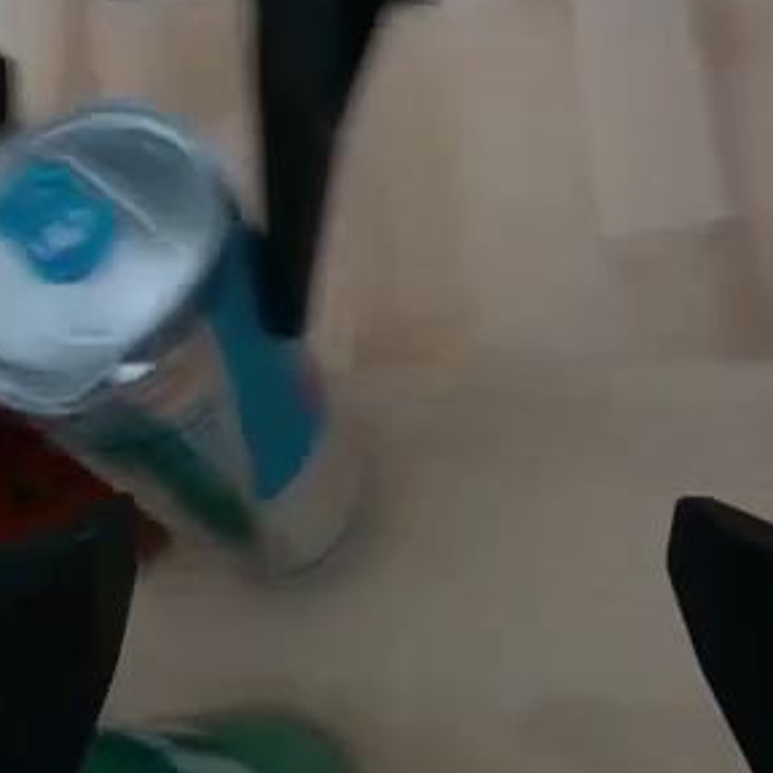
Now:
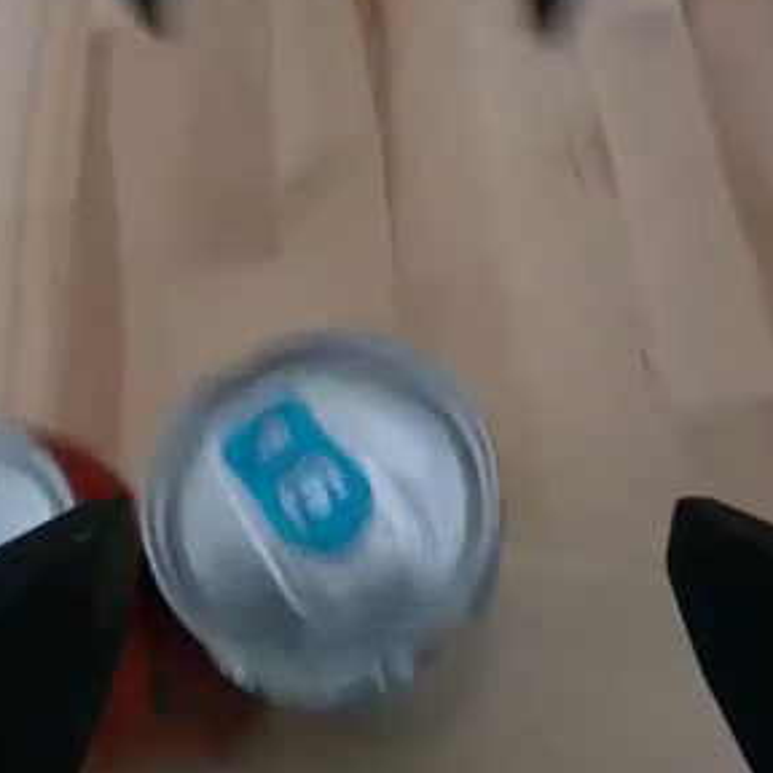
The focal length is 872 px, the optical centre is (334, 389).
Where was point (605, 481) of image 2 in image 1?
[534, 315]
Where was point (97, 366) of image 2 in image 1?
hidden
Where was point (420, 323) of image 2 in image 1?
[367, 172]
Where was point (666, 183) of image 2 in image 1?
[621, 8]
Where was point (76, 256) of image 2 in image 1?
hidden
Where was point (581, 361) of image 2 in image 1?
[519, 198]
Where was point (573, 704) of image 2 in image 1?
[453, 514]
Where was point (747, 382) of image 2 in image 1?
[684, 209]
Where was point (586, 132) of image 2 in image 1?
out of view
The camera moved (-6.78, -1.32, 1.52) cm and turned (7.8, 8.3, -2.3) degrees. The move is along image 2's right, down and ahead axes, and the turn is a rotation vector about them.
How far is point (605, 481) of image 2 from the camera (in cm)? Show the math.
Same point in image 1: (534, 315)
Lens distortion: small
Corrected for the turn = (534, 315) rotated by (-7.8, -8.3, 2.3) degrees = (404, 440)
Disparity in x = 404 - 605 = -201 px
Pixels from centre = 404 - 334 = 70 px
Depth = (focal length * move right - pixels from centre * move ahead) / disparity = (872 * (-6.78) - 70 * 1.52) / (-201) = (-5912.16 - 106.4) / (-201) = -6018.56 / (-201) = 29.9 cm
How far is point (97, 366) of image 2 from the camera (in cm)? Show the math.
Same point in image 1: hidden, so can't triangulate
Depth ≈ 35.0 cm
